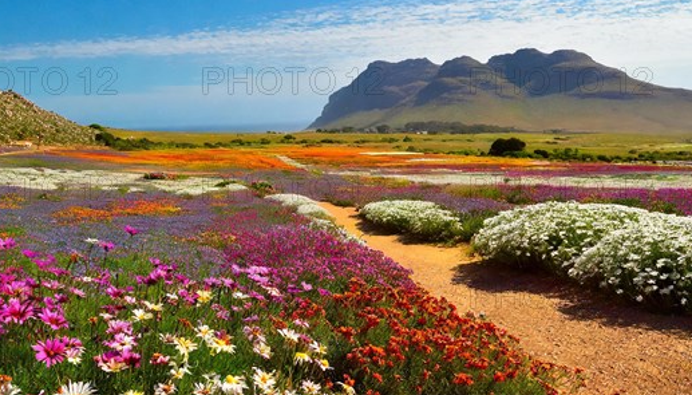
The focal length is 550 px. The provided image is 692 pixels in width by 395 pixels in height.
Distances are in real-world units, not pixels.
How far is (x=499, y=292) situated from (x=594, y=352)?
366 cm

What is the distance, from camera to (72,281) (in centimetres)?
573

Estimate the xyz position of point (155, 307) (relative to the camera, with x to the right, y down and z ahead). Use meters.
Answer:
(-1.42, 0.82, 4.08)

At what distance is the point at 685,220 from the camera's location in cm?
1121

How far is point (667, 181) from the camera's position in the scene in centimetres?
3487

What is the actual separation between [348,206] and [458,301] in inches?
657

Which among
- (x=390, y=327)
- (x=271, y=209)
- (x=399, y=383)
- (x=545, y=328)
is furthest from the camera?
(x=271, y=209)

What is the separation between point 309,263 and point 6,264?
4.69 metres

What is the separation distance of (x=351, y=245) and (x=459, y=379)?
7.92m

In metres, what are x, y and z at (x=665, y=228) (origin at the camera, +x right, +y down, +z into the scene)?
(6.13, 0.59, 10.65)

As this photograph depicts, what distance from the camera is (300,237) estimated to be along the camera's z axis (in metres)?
12.5

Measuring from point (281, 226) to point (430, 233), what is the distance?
18.7 feet

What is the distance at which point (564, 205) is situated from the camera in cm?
1445

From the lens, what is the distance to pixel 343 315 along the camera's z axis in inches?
270

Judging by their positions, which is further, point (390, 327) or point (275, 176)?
point (275, 176)

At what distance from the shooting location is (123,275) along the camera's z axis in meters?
7.11

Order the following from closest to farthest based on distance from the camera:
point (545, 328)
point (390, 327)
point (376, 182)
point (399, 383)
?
point (399, 383) < point (390, 327) < point (545, 328) < point (376, 182)

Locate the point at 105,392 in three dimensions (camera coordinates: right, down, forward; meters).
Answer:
(-1.50, 1.22, 3.40)

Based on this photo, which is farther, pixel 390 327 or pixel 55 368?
pixel 390 327

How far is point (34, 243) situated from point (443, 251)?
10.7 metres

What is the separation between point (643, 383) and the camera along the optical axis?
6935 millimetres

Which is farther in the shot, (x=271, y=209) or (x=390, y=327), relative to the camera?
(x=271, y=209)

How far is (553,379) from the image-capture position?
19.6ft
